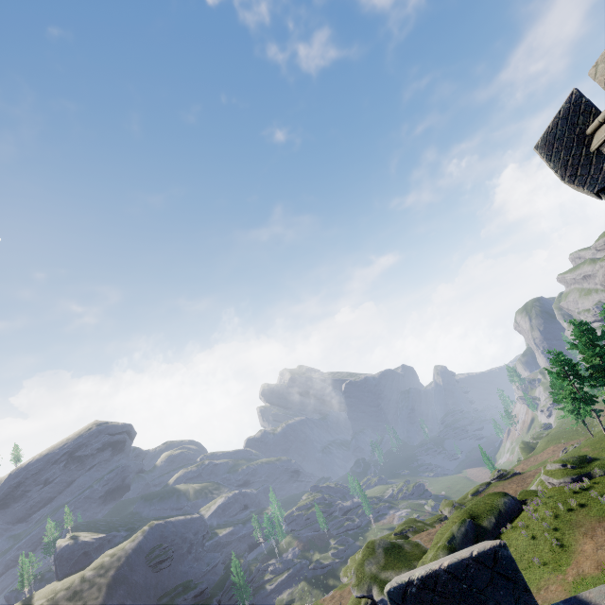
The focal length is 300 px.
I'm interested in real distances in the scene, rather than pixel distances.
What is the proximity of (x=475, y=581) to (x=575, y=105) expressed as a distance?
9447 millimetres

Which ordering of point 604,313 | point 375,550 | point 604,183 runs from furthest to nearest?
point 604,313
point 375,550
point 604,183

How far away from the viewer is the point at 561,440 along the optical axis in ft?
241

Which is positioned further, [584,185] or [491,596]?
[584,185]

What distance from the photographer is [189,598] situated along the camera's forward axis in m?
75.4

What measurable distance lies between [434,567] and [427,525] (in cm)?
6763

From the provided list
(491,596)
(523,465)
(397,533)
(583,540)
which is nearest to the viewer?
(491,596)

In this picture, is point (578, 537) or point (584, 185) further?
point (578, 537)

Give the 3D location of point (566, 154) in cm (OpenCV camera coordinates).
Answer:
(623, -349, 713)

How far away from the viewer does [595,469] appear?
29406 mm

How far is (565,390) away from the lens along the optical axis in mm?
33812

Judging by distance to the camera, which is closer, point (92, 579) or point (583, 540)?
point (583, 540)

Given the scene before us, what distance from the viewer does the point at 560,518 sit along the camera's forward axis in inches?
1057

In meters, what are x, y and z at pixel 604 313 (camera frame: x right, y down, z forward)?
(42.06, 1.51, 42.12)

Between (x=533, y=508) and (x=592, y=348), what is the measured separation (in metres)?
18.5

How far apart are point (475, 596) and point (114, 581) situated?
111m

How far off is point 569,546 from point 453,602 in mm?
33823

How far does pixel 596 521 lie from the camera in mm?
24906

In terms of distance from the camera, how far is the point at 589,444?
39.8 m

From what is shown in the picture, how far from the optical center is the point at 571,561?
23297mm

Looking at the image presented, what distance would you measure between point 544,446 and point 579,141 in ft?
316

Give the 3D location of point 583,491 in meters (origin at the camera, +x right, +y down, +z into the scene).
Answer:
(26.05, 17.47, 28.02)

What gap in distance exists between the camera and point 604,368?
110ft
